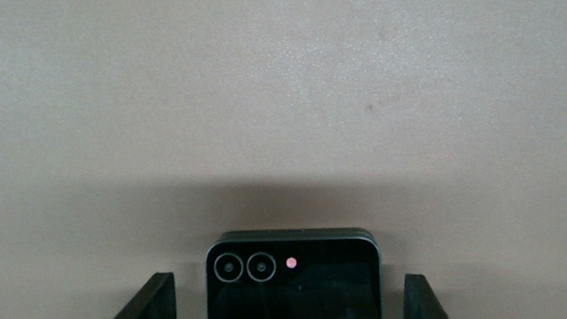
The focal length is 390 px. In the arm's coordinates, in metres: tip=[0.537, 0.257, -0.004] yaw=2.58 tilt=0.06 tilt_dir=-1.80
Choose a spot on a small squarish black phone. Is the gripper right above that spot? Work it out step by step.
Small squarish black phone: at (293, 302)
Where the gripper would land: (290, 282)
Error right in the image ≈ 0.002 m
Error up in the image ≈ -0.005 m
Image right, in the arm's axes = (cos(yaw), sin(yaw)) = (cos(2.58), sin(2.58)) = (-0.846, 0.533)
Image up, in the arm's axes = (-sin(yaw), cos(yaw)) = (-0.533, -0.846)
Move = error right · image right + error up · image up = 0.002 · (-0.846, 0.533) + (-0.005) · (-0.533, -0.846) = (0.001, 0.005) m
New position = tip + move = (0.537, 0.257) + (0.001, 0.005) = (0.538, 0.262) m
Distance to move = √(0.001² + 0.005²) = 0.005 m
Lined up (within 0.02 m)? 0.005 < 0.02, so yes
